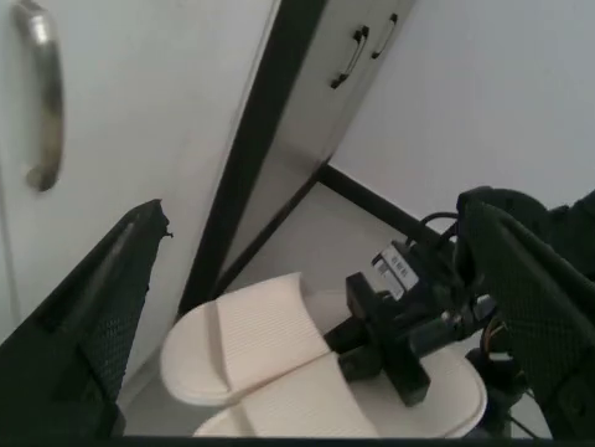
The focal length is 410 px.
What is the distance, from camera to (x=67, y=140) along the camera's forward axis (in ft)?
0.672

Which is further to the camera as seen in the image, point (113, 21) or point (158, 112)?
point (158, 112)

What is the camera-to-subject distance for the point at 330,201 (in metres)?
1.263

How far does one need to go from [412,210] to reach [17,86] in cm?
115.5

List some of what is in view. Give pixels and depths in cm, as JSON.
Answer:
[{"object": "handles", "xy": [52, 114], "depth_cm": 18.3}]

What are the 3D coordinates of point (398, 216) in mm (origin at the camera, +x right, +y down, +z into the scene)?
(304, -21, 1244)

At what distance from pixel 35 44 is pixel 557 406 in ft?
0.720

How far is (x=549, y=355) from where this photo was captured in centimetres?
8.9

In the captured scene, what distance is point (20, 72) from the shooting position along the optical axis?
16.6cm

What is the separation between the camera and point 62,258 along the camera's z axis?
0.766ft

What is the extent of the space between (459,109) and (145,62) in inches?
38.11

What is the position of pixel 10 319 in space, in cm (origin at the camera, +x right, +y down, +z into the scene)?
(-15.7, 5.2, 21.1)

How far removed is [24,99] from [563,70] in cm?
109.0

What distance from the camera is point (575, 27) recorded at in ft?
2.919

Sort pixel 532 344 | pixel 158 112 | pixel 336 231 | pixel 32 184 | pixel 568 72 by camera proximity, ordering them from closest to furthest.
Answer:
1. pixel 532 344
2. pixel 32 184
3. pixel 158 112
4. pixel 568 72
5. pixel 336 231

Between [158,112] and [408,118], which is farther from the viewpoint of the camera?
[408,118]

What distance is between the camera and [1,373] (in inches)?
2.64

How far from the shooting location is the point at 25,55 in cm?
16.7
